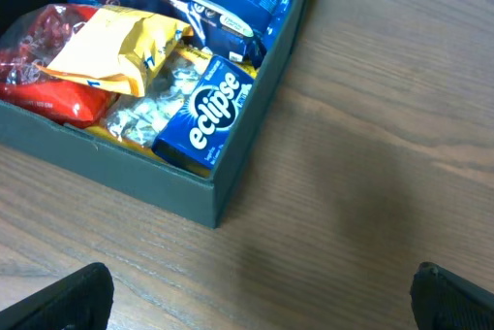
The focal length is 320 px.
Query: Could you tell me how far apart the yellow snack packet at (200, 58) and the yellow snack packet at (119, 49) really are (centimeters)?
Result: 6.1
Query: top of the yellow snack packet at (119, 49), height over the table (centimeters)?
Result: 7.4
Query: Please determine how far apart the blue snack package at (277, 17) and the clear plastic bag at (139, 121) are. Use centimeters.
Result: 13.0
